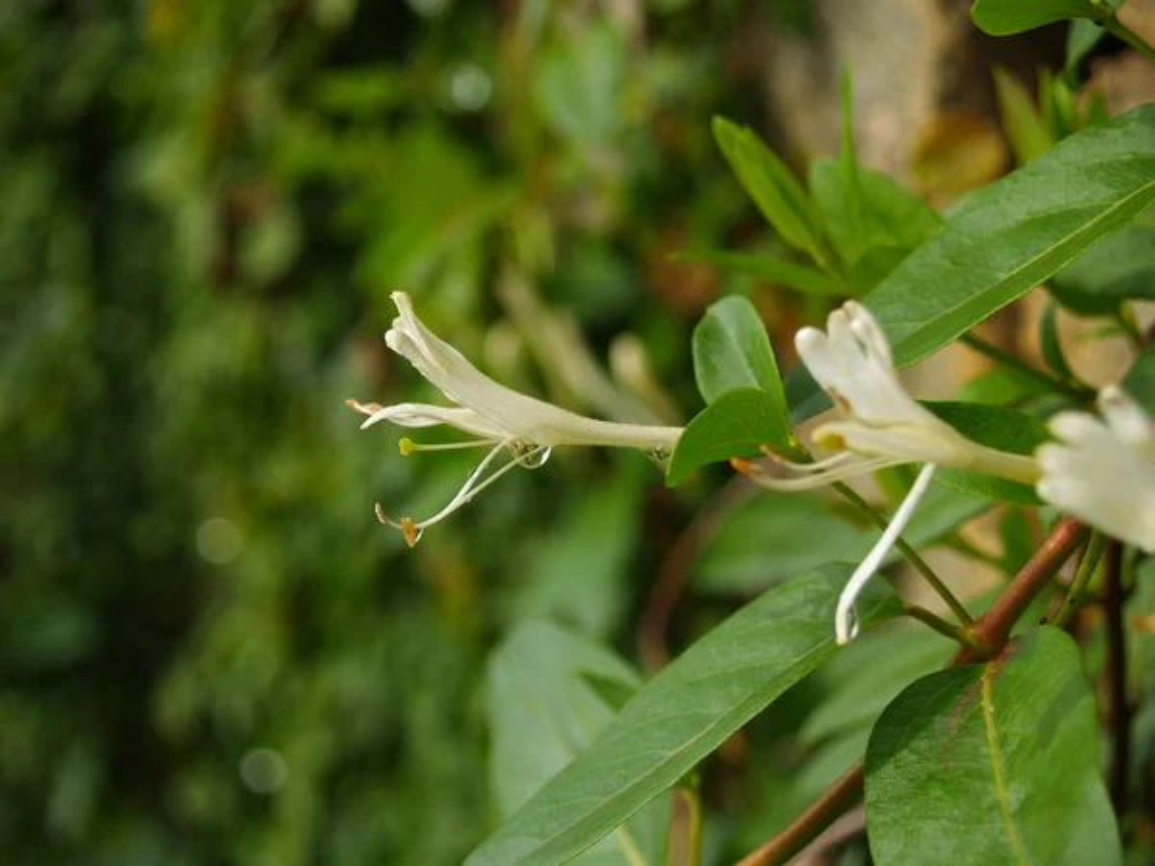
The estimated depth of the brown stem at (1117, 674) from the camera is 198mm.
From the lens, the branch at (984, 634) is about 160mm away.
